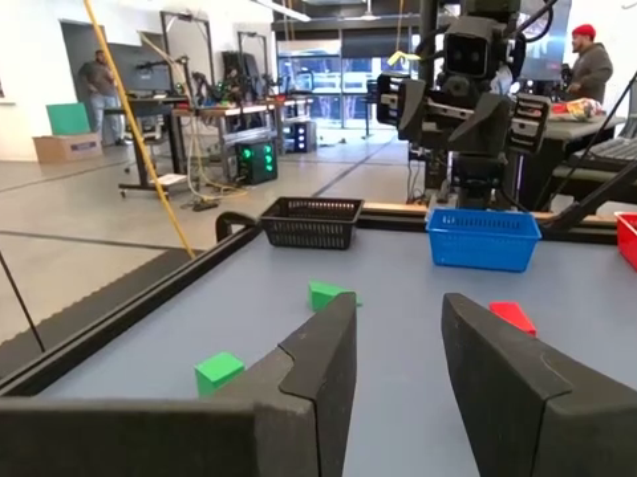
Estimate the gripper-frame move that brings the fingertips to the green block at column 222, row 366. Use millimeters. Roughly is fine. Write numbers in words. Answer: One hundred twenty-five millimetres left / one hundred fifty-eight millimetres down / one hundred ninety-six millimetres forward
